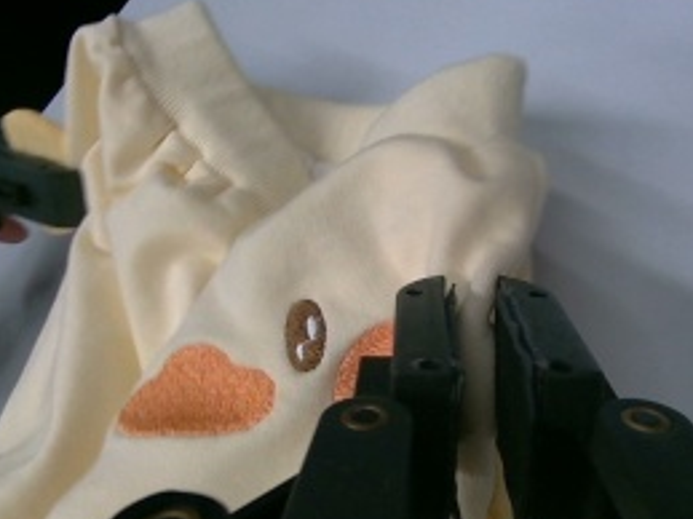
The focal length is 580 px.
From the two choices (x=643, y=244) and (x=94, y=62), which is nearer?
(x=643, y=244)

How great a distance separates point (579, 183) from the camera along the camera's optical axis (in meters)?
0.16

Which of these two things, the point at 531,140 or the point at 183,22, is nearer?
the point at 531,140

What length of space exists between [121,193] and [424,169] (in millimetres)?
124

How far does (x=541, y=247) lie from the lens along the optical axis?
163 mm

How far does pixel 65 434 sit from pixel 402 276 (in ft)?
0.48

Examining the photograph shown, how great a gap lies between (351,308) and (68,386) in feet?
0.42

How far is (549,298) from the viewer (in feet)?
0.30

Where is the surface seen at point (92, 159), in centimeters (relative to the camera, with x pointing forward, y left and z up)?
(21.9, 9.0, 3.5)

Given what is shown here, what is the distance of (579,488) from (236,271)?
108 mm

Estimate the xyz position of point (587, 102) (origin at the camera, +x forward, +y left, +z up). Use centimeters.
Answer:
(17.3, -7.4, 4.8)

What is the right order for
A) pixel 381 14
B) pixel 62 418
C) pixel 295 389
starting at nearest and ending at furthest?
1. pixel 295 389
2. pixel 62 418
3. pixel 381 14

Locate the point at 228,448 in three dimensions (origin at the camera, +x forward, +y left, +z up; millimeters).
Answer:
(143, 28, -46)

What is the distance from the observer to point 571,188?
6.48 inches

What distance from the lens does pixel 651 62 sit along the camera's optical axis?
165 millimetres

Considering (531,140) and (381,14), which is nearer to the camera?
(531,140)

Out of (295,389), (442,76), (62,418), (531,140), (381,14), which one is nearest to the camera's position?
(295,389)

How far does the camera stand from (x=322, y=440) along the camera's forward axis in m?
0.07

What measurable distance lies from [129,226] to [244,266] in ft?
0.20

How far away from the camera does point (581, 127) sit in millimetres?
171

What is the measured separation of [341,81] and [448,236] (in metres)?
0.16

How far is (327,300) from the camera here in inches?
5.46

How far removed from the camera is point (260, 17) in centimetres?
33.1
